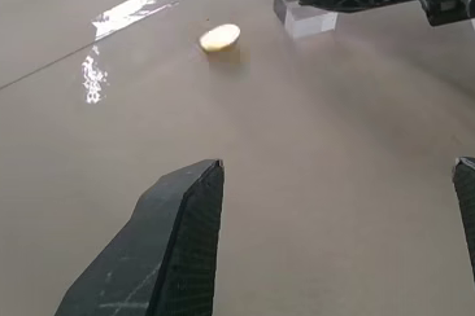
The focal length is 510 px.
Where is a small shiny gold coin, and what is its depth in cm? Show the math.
Position in the image: (221, 38)
Endpoints: (200, 45), (240, 31)
Span in pixels = sqrt((240 - 200)^2 + (45 - 31)^2) = 42 px
True span ≈ 2.4 cm
Depth = focal length * true span / span in pixels = 510 * 2.4 / 42 = 29.1 cm
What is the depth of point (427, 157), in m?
0.259
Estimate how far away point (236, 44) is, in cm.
29.5
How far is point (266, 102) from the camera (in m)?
0.269
